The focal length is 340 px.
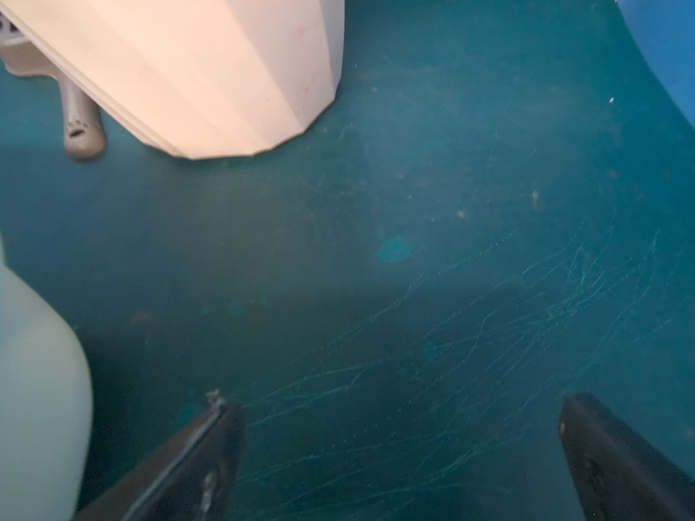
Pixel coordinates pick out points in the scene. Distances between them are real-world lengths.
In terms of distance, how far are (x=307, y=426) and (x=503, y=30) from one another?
0.353 meters

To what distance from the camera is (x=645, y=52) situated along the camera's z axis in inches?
11.35

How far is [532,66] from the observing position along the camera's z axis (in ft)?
0.904

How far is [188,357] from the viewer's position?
183mm

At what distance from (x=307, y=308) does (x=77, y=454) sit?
10.0 centimetres

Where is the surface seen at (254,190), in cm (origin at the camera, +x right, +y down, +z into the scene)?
(-5.8, -4.3, 22.8)

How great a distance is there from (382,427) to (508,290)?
9.7 centimetres

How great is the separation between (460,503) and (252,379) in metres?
0.106

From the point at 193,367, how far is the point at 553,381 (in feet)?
0.581

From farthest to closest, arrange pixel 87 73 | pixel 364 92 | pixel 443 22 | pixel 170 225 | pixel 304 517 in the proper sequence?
pixel 443 22, pixel 364 92, pixel 170 225, pixel 87 73, pixel 304 517

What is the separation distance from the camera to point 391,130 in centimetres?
24.7

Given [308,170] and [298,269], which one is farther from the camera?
[308,170]

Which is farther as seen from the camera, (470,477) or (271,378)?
(271,378)

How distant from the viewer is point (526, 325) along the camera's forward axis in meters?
0.177

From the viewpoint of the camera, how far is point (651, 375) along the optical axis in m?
0.160

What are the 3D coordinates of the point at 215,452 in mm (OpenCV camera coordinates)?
(-31, 43, 92)

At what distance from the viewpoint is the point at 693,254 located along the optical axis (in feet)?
0.612

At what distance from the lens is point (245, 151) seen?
8.71 inches

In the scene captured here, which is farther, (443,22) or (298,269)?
(443,22)

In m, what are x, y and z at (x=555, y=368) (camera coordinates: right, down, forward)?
(0.107, 0.052, 0.167)

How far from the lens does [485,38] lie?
297 millimetres

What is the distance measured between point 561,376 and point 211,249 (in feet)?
0.658

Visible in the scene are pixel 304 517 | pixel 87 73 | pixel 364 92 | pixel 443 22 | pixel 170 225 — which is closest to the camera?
pixel 304 517
